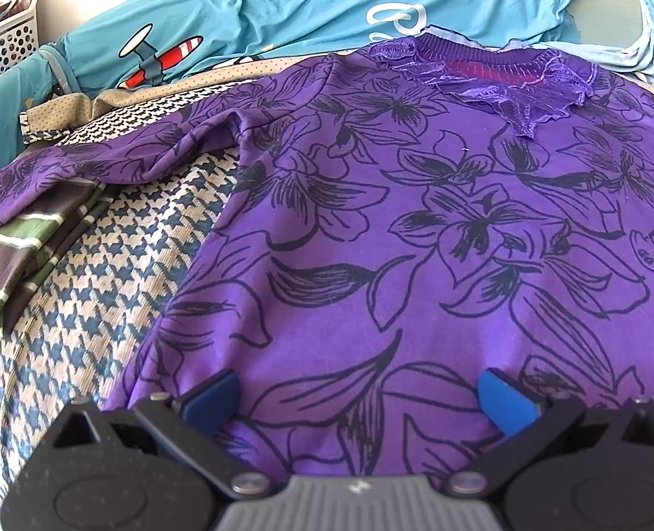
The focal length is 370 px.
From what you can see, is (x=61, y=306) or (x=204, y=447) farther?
(x=61, y=306)

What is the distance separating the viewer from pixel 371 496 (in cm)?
5.4

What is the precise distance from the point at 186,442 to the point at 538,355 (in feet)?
0.456

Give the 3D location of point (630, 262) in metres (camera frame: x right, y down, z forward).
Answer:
(0.173, -0.005, 0.158)

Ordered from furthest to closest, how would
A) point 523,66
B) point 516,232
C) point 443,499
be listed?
1. point 523,66
2. point 516,232
3. point 443,499

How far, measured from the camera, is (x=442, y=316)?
16.0 centimetres

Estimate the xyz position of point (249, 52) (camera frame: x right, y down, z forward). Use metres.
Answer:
(-0.111, -0.292, 0.436)

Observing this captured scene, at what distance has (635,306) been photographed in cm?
14.0

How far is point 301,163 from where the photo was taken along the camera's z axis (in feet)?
0.803

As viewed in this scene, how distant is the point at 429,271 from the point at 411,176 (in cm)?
8.7

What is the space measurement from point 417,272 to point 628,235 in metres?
0.142

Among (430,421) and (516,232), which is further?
(516,232)

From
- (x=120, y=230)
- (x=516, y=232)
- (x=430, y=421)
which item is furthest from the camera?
(x=120, y=230)

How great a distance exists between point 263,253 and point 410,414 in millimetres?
107

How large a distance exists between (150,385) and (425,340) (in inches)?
4.89

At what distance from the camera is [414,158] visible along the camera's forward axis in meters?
0.254

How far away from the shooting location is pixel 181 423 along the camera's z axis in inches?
3.11

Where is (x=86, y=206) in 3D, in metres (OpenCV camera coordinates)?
(-0.207, -0.053, 0.263)

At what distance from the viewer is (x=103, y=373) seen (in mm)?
165

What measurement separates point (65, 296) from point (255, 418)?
0.176m

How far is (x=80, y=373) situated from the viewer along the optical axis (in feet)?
0.536

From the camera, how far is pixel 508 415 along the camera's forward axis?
0.102 metres

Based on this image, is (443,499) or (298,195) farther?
(298,195)
